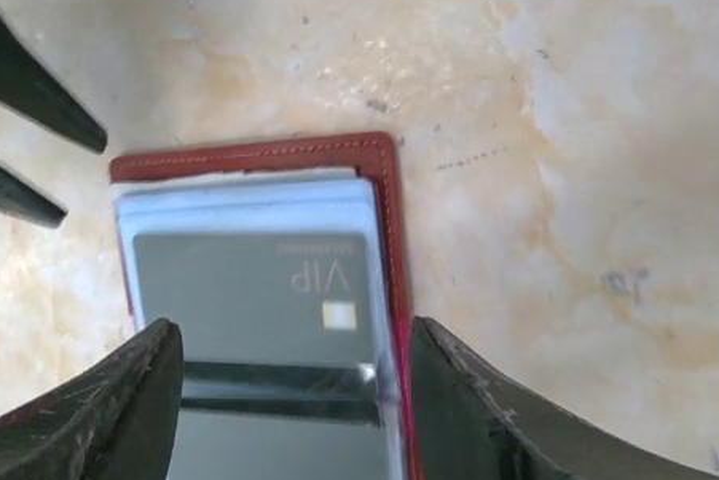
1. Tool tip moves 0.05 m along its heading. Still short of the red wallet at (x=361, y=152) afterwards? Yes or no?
Yes.
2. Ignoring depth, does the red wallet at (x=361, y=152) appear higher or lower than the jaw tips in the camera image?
The red wallet at (x=361, y=152) is higher in the camera image.
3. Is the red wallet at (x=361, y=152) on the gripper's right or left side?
Relative to my fingers, the red wallet at (x=361, y=152) is on my right.
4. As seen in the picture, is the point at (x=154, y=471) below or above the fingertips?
The point at (x=154, y=471) appears below the fingertips in the picture.
